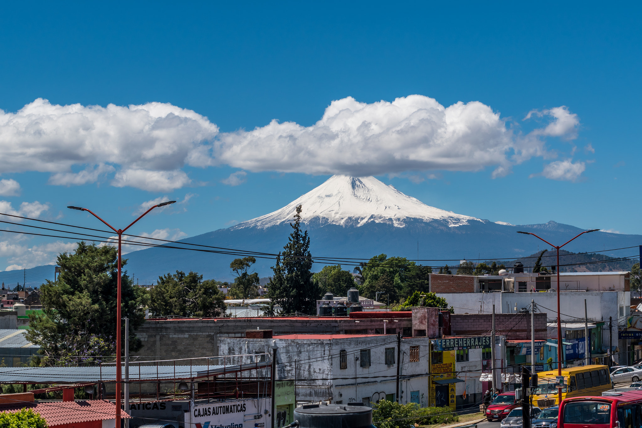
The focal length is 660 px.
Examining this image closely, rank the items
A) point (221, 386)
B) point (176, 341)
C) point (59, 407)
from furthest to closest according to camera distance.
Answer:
point (176, 341), point (221, 386), point (59, 407)

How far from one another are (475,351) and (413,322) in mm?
6001

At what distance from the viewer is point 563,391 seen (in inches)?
1481

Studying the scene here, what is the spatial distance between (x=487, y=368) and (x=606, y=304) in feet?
86.1

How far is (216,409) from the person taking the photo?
1444 inches

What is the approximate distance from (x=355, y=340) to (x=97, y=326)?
21.9 metres

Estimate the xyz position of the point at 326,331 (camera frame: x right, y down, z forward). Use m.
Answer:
(0.45, 10.22, 57.28)

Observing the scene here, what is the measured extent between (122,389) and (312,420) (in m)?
36.3

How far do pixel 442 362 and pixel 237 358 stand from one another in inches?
708

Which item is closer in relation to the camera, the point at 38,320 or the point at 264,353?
the point at 264,353

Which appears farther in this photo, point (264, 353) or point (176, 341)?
point (176, 341)

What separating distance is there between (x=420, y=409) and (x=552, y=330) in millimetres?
30094

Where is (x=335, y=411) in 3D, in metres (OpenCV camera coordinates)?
(0.27, 3.60, 11.94)

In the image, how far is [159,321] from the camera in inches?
2408

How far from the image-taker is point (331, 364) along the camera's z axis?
4403 cm

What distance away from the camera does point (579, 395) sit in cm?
3806

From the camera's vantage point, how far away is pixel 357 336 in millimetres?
47531

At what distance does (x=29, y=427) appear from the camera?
24.9m

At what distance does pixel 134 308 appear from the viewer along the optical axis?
5581 centimetres

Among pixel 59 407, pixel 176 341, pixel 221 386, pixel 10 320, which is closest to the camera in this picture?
pixel 59 407

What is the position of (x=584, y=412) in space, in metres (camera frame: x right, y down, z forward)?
(9.93, 7.47, 24.72)

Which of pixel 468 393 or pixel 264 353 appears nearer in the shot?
pixel 264 353

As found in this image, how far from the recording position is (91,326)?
53.1 metres
